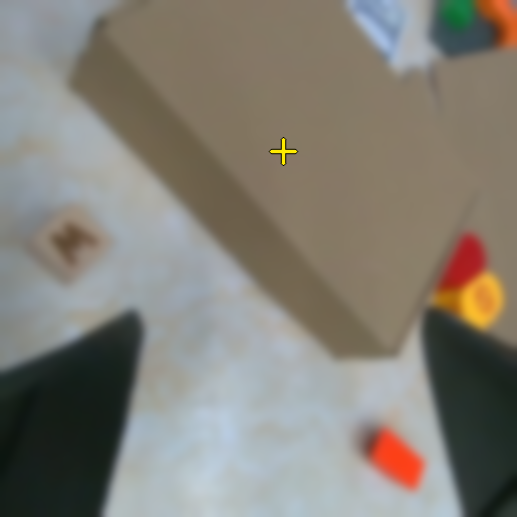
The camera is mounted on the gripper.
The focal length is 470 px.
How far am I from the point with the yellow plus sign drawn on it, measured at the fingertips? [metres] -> 0.161
